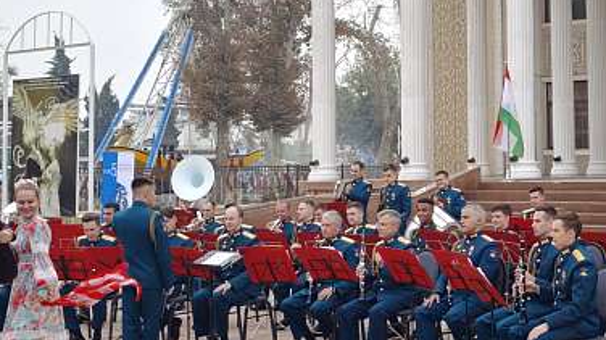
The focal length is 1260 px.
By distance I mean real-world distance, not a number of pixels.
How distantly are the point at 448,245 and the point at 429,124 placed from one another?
1197 centimetres

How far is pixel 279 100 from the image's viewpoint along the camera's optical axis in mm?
39322

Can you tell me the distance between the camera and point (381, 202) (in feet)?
70.7

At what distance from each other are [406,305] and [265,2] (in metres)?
28.0

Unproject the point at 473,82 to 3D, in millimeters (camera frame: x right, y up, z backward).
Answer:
(4107, 2100, -30157)

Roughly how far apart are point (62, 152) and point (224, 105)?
53.9 ft

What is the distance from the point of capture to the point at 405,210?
20.6 metres

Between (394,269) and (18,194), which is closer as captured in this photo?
(18,194)

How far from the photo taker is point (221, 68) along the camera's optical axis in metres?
38.6

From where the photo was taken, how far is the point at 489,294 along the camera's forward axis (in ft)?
36.1

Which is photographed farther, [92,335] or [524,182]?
[524,182]

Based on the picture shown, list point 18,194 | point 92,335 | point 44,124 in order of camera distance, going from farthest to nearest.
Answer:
point 44,124, point 92,335, point 18,194

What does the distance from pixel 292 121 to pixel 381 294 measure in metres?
27.3

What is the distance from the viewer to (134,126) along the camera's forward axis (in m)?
31.1

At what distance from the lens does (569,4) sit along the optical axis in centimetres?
2884

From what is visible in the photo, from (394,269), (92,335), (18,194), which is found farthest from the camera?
(92,335)

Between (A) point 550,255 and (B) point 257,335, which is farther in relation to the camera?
(B) point 257,335

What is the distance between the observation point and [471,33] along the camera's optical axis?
30.4 meters

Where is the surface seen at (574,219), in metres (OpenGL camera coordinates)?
(2.25, -0.42, -10.33)

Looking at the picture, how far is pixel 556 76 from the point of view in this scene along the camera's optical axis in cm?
2858

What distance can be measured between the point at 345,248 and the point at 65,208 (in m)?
10.4

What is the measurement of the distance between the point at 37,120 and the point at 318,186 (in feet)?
20.3

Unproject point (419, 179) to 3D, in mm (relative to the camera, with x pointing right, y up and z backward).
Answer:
(2335, -197, -25102)
